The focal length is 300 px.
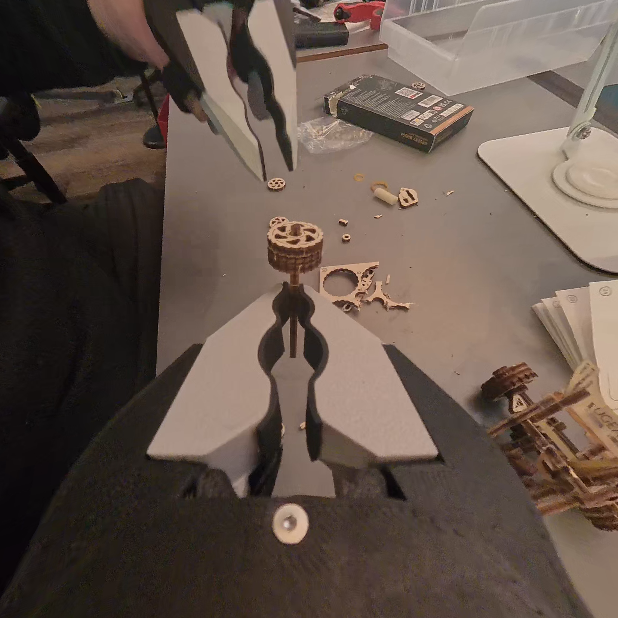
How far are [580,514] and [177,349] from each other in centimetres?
29.2

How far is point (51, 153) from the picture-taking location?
1.734 m

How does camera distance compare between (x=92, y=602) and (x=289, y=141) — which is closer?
(x=92, y=602)

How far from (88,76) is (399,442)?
362 millimetres

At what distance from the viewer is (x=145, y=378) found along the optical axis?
0.237 metres

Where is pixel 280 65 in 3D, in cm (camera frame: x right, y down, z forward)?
(-2.1, -17.0, 21.4)

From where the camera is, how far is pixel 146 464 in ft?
0.195

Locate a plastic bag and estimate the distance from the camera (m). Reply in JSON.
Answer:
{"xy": [331, 135], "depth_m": 0.425}

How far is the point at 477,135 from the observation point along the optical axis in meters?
0.419

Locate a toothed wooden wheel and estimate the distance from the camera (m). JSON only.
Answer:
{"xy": [294, 246], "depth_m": 0.112}

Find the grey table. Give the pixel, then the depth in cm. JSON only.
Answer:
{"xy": [440, 286], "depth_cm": 28.0}

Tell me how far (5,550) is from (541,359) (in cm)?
35.5

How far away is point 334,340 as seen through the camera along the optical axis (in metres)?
0.097

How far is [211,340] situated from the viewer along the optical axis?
0.094m

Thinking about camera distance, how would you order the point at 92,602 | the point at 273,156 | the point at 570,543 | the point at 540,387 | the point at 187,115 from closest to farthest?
the point at 92,602, the point at 570,543, the point at 540,387, the point at 273,156, the point at 187,115

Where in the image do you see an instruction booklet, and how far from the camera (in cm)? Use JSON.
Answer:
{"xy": [615, 337], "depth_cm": 21.4}

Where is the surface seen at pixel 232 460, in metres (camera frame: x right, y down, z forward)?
(-0.017, 0.033, 0.065)

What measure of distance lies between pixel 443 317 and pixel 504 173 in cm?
22.2

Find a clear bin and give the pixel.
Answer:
(498,22)

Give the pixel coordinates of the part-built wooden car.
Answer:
(576, 454)

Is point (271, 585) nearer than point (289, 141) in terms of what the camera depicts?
Yes

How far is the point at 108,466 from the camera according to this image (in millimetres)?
58

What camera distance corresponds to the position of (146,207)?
0.363 meters
